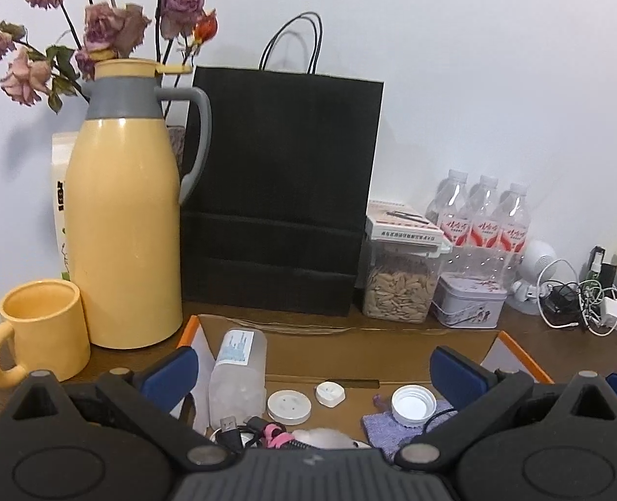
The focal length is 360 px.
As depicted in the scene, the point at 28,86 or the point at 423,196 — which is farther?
the point at 423,196

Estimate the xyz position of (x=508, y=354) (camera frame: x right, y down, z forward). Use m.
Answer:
(0.213, 0.110, 0.336)

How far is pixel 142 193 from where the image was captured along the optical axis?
0.334 meters

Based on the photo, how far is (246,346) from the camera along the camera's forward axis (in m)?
0.300

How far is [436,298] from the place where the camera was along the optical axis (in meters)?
0.546

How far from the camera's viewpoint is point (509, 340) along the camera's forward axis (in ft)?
1.116

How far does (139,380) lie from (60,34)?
0.706 m

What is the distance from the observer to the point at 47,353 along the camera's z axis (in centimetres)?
27.6

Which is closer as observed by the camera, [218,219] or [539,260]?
[218,219]

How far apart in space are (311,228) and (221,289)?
0.505ft

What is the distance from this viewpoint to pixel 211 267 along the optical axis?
49.8 centimetres

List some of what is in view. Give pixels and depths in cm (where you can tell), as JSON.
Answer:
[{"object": "yellow jug", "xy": [125, 231], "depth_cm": 33.3}, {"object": "clear bottle", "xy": [237, 377]}, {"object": "white cap", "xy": [412, 405], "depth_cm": 29.5}, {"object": "open cardboard box", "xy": [380, 352], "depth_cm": 35.7}, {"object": "coiled cable", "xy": [268, 435]}, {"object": "tin", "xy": [468, 307], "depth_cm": 50.3}]

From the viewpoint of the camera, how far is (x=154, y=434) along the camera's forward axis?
0.064m

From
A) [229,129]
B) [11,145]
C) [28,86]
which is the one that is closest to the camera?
[28,86]

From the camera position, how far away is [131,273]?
1.142ft

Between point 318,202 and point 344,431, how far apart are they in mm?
288

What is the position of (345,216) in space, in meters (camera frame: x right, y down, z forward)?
(0.048, -0.045, 0.478)

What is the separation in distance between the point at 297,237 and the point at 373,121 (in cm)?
18.3
